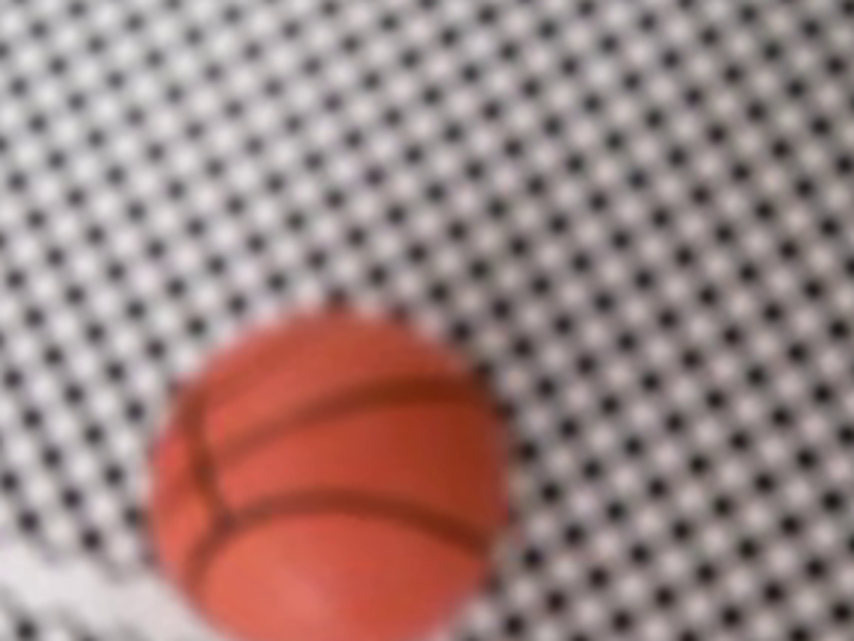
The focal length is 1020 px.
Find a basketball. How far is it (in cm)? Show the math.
Position in the image: (326, 509)
Edges: (152, 485), (503, 485)
Span in the image = 503 - 152 = 351 px
Real span ~ 5.2 cm
Distance = focal length * real span / span in the image = 1020 * 5.2 / 351 = 15.1 cm
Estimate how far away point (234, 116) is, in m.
0.210
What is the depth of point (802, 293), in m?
0.206
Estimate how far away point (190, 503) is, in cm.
14.6
